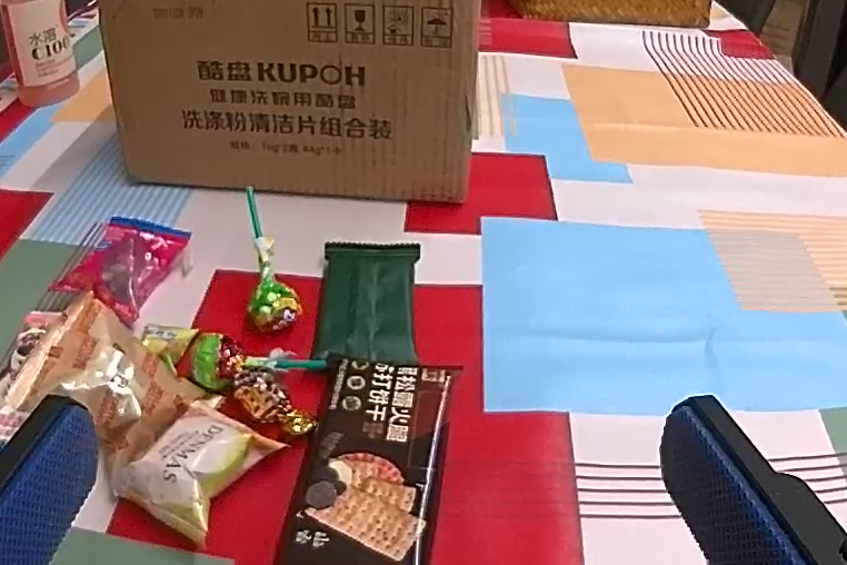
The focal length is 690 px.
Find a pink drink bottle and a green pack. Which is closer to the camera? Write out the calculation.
Pink drink bottle: pixel (35, 31), depth ≈ 55.4 cm
Green pack: pixel (368, 298), depth ≈ 35.3 cm
Depths: 35.3 < 55.4
Answer: green pack
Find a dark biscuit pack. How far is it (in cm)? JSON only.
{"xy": [371, 487], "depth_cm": 25.0}
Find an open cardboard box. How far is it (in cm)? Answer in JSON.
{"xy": [294, 76], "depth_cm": 40.1}
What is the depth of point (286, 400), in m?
0.29
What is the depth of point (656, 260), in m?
0.39
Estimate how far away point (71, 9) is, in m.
1.09
